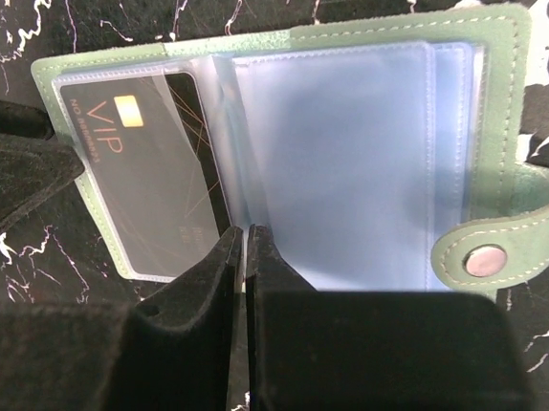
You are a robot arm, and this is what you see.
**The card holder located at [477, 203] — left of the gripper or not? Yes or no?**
no

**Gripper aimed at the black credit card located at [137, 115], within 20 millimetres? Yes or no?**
no

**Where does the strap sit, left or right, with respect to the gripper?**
right

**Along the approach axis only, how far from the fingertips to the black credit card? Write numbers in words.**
twenty-seven millimetres

